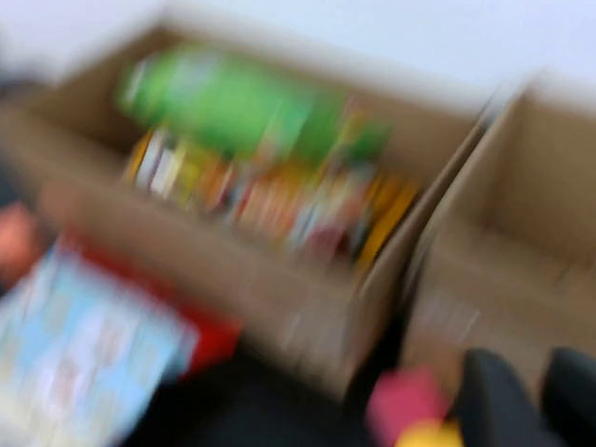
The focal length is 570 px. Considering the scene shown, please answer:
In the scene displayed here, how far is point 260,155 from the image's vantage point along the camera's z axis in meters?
0.46

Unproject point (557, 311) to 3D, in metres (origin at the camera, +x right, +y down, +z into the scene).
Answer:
(0.127, 0.043, 0.284)

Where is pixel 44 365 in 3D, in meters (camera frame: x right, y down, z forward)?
(-0.154, 0.086, 0.349)

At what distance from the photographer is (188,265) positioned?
1.367 ft

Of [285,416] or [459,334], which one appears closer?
[459,334]

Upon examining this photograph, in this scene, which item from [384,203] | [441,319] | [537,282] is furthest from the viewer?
[384,203]

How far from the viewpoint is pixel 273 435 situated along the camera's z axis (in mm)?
414

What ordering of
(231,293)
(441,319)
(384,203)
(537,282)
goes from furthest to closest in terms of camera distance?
(384,203) > (231,293) > (441,319) > (537,282)

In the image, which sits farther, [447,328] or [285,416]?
[285,416]

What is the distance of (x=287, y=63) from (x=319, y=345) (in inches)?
9.92

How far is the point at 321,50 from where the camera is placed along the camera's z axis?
50.7 cm

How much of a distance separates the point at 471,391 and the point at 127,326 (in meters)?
0.30

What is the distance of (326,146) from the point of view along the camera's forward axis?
482mm

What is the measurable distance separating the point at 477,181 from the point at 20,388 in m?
0.31

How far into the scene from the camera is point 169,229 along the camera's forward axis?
0.39 metres

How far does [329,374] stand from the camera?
432mm

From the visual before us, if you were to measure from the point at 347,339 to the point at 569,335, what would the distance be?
0.13 m

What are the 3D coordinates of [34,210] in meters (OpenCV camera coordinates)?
(-0.234, -0.012, 0.513)

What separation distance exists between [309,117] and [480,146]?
15.0cm

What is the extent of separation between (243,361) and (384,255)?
0.570 ft

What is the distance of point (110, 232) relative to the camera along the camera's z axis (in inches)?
17.49

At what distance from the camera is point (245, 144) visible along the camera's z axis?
18.14 inches
